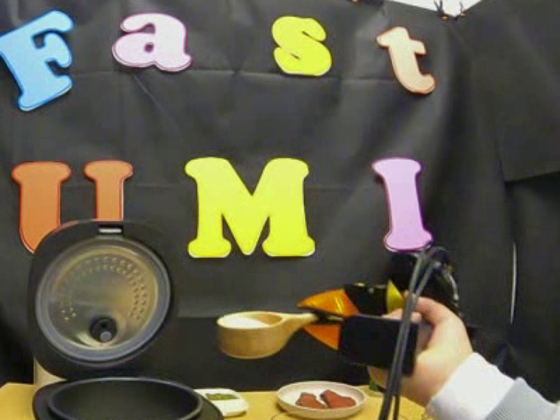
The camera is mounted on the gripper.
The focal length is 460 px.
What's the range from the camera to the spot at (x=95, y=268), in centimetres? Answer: 50.8 centimetres
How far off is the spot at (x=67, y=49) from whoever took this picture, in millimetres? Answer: 1133 millimetres
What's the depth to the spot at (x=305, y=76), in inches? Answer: 50.9 inches
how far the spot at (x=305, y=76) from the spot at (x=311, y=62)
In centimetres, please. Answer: 6.6 centimetres
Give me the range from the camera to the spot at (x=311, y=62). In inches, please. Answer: 51.6 inches
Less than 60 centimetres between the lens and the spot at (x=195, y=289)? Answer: No
